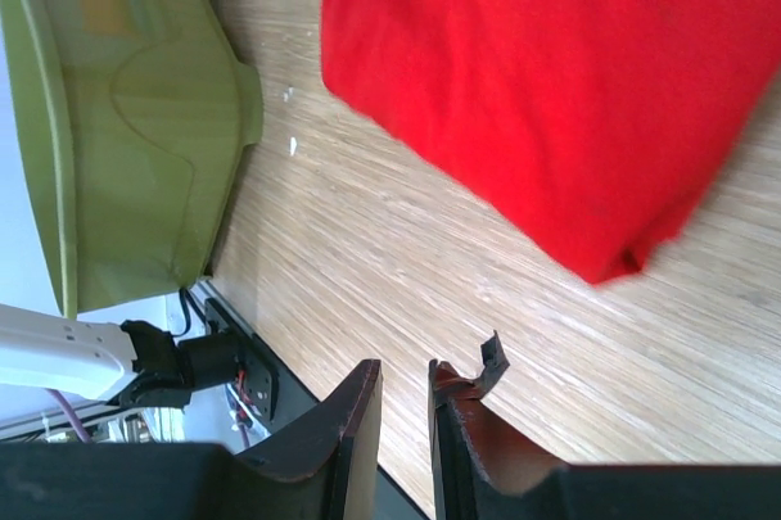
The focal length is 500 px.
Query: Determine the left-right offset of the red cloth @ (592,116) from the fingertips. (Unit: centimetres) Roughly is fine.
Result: right 8
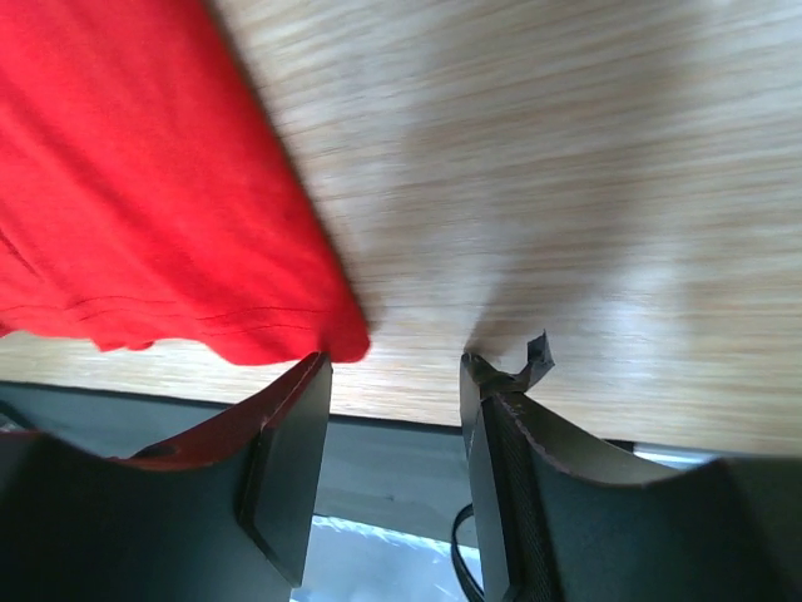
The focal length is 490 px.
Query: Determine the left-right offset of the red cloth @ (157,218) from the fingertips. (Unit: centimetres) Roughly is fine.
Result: left 7
